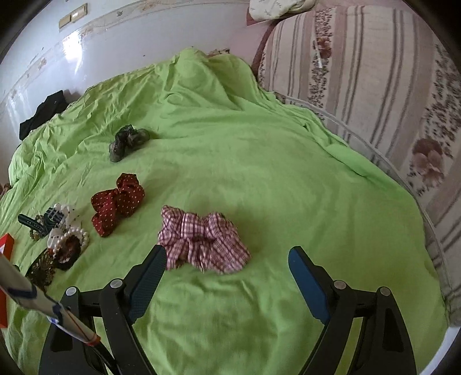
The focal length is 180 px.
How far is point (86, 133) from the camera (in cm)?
37.8
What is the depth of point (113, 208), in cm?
19.0
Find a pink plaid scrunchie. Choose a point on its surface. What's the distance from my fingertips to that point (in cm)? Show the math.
Where the fingertips would meet: pixel (229, 247), depth: about 12.9 cm
Pink plaid scrunchie: pixel (202, 242), depth: about 15.1 cm
Ahead = object depth - fingertip depth = 15.1 - 12.9 = 2.2 cm
Right of the fingertips: about -2.4 cm
Down from the fingertips: about 0.2 cm
Distance = sqrt(ahead^2 + right^2 + down^2) = sqrt(2.2^2 + (-2.4)^2 + 0.2^2) = 3.3 cm
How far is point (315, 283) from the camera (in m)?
0.071
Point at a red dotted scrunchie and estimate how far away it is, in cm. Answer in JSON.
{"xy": [118, 198], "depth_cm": 19.9}
